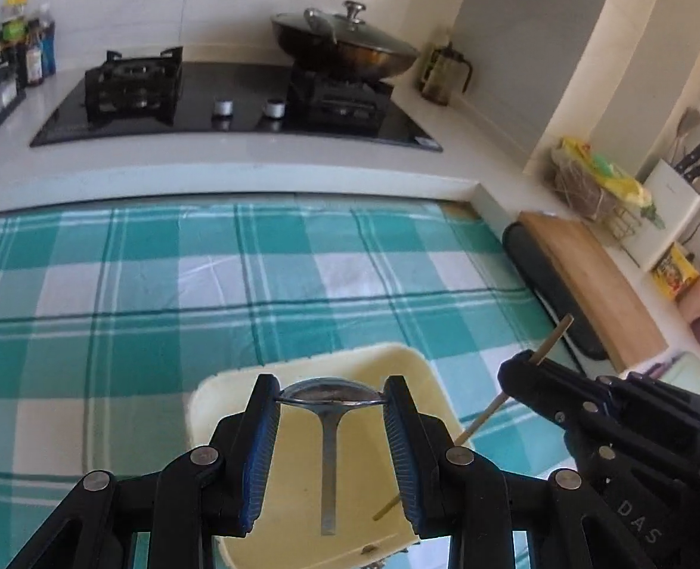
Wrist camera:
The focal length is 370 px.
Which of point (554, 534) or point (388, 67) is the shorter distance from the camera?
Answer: point (554, 534)
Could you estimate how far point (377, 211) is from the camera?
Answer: 57.3 cm
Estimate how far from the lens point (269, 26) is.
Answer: 78.6 cm
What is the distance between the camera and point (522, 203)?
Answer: 64.3 cm
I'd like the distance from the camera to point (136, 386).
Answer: 29.0 cm
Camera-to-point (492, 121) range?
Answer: 86.1 cm
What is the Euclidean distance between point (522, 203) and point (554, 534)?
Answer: 68.8 cm
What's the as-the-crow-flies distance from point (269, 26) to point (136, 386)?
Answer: 92.6 cm
